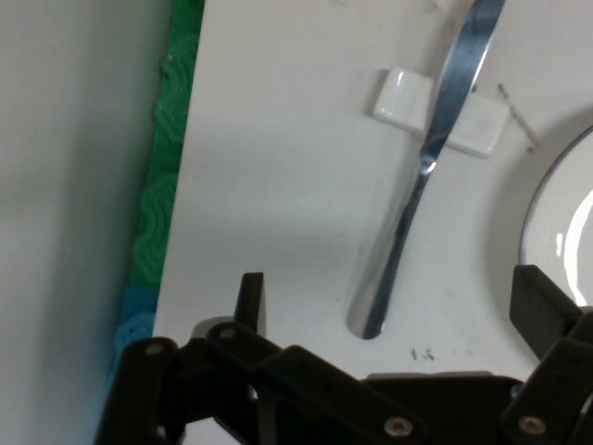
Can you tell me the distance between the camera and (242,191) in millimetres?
367

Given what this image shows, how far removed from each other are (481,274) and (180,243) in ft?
0.64

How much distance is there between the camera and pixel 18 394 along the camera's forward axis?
468 millimetres

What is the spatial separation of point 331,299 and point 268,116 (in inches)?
4.94

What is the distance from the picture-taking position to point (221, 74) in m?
0.37

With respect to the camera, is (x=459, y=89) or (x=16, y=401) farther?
(x=16, y=401)

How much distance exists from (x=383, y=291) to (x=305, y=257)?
0.05 metres

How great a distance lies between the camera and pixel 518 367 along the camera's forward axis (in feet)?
1.12

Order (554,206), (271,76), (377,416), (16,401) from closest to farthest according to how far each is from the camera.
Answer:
(377,416)
(554,206)
(271,76)
(16,401)

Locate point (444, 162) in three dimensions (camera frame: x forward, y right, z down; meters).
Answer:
(0.342, 0.090, -0.036)

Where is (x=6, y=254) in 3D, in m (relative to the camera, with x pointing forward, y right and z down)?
(0.416, -0.214, 0.024)

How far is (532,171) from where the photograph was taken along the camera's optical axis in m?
0.33

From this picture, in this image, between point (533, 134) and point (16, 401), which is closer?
point (533, 134)

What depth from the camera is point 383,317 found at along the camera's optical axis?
0.35m

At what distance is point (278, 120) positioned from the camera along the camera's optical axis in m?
0.36

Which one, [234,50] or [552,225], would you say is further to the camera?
[234,50]

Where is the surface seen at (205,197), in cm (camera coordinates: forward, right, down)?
(37.2, -6.1, -1.6)

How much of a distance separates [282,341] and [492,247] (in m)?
0.14

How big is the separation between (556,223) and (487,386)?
24.3 centimetres

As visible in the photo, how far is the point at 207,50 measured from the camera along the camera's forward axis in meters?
0.37

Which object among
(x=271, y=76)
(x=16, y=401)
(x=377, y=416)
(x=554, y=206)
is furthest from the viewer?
(x=16, y=401)

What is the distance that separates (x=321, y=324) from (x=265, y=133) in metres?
0.13

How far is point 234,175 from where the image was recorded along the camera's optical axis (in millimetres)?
368
